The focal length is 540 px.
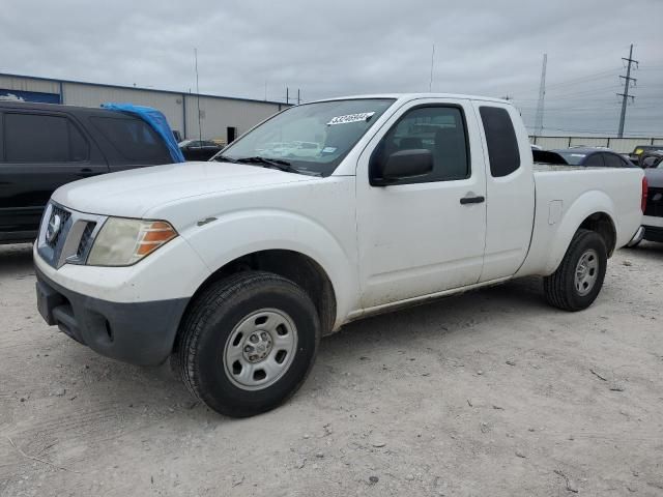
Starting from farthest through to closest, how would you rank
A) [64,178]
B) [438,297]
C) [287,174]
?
[64,178] → [438,297] → [287,174]

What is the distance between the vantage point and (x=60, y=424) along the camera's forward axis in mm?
2803

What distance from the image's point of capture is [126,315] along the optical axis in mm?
2461

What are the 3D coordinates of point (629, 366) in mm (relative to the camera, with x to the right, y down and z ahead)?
(2047, 808, 3715)

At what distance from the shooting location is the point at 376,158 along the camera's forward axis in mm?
3246

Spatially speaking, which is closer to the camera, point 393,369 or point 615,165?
point 393,369

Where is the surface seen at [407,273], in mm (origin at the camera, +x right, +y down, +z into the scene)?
(494, 165, 3504)

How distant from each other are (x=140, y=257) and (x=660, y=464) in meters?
2.62

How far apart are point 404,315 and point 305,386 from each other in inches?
62.0

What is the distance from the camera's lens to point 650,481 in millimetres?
2420

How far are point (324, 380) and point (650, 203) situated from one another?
253 inches

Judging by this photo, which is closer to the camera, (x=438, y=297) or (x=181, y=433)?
(x=181, y=433)

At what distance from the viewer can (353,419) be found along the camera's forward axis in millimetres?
2900

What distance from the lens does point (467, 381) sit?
339cm

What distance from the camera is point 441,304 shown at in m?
4.95

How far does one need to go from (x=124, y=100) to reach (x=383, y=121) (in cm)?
3490

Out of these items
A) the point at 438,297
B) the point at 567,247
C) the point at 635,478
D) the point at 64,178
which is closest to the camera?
the point at 635,478

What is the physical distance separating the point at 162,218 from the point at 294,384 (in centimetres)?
118

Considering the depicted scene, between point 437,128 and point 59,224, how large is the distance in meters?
2.44

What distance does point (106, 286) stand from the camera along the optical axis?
8.07 feet

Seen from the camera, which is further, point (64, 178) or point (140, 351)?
point (64, 178)

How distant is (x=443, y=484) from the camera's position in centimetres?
238

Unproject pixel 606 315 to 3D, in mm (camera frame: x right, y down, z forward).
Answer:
(2459, 597, 4832)
